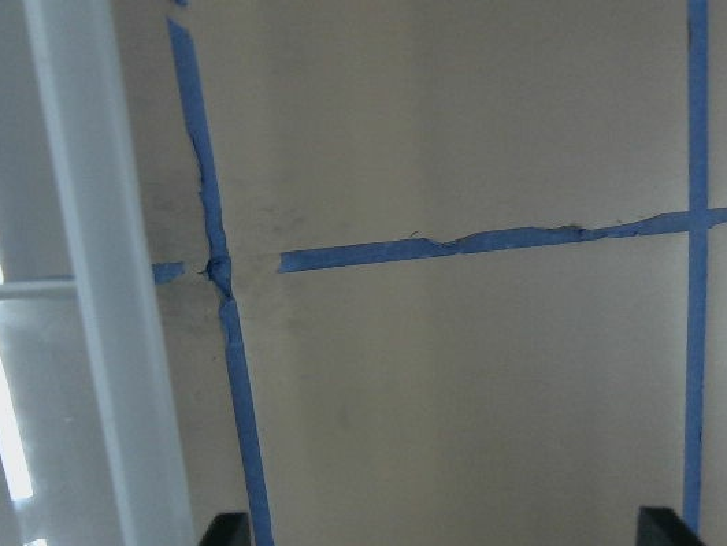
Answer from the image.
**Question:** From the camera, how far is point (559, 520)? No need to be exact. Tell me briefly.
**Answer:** Along the camera's viewing axis, point (559, 520) is 34 cm out.

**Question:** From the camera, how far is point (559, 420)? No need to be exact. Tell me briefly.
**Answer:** Along the camera's viewing axis, point (559, 420) is 33 cm out.

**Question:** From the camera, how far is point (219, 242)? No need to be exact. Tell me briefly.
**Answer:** Along the camera's viewing axis, point (219, 242) is 31 cm out.

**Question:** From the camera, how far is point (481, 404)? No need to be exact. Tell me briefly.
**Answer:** Along the camera's viewing axis, point (481, 404) is 33 cm out.

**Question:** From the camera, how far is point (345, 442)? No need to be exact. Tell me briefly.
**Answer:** Along the camera's viewing axis, point (345, 442) is 33 cm out.

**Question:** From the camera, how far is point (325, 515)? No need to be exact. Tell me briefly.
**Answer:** Along the camera's viewing axis, point (325, 515) is 34 cm out.

